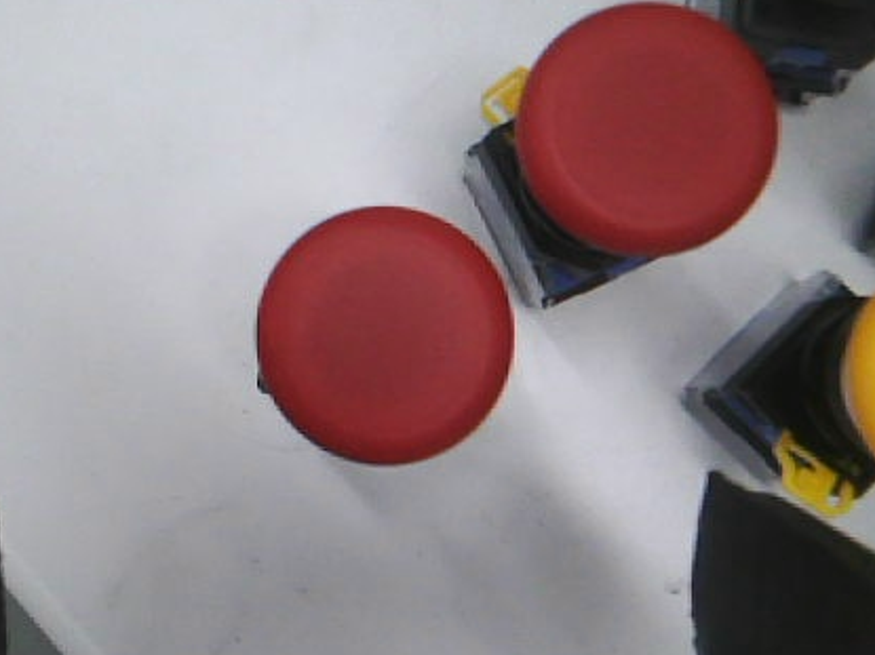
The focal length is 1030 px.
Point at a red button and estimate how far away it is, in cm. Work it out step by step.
Location: (382, 310)
Endpoints: (384, 207), (384, 462)
Apparent span = 462 − 207 = 255 px
Physical span ≈ 3.8 cm
Depth = focal length × physical span / apparent span = 1030 × 3.8 / 255 = 15.3 cm
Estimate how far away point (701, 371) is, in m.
0.22
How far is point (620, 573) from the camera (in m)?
0.22
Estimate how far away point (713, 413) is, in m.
0.21
